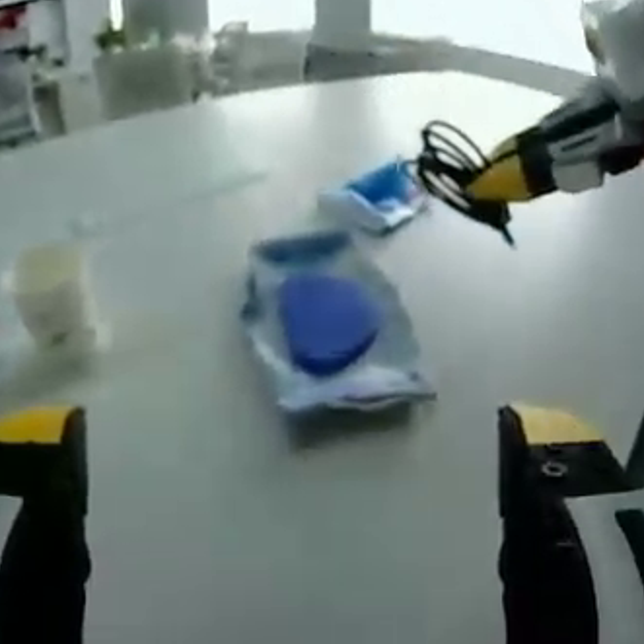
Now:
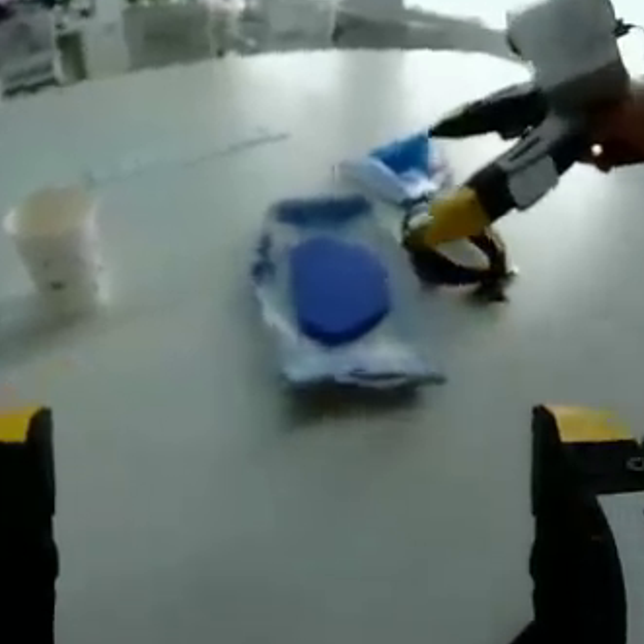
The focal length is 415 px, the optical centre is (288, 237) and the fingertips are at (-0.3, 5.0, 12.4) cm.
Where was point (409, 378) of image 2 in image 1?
[400, 398]
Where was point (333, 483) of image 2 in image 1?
[334, 503]
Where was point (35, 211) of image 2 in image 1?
[31, 267]
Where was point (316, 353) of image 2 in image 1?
[309, 383]
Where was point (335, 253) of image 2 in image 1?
[320, 287]
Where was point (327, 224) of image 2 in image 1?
[310, 260]
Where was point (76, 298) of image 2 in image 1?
[76, 349]
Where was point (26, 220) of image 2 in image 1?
[23, 277]
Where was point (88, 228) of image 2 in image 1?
[82, 281]
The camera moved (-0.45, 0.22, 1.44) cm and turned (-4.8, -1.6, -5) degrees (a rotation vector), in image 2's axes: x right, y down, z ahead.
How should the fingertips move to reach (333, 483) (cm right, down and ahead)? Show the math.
Match in image 1: (334, 503)
Lens distortion: too large to triangulate
Depth by eye ≈ 19.4 cm
Right of the camera ≈ 2.4 cm
Down from the camera ≈ 13.3 cm
Offset = (right, down, depth) − fingertips = (2.4, 13.3, 19.4) − (-0.3, 5.0, 12.4) = (2.7, 8.3, 7.0) cm
Is that point where the fingertips would close? no
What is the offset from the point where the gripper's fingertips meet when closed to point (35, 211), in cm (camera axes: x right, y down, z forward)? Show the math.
Match in image 1: (31, 267)
Lens distortion: too large to triangulate
Depth by eye ≈ 27.1 cm
Right of the camera ≈ -19.1 cm
Down from the camera ≈ -2.0 cm
Offset = (right, down, depth) − fingertips = (-19.1, -2.0, 27.1) − (-0.3, 5.0, 12.4) = (-18.8, -7.0, 14.7) cm
Is that point where the fingertips would close? no
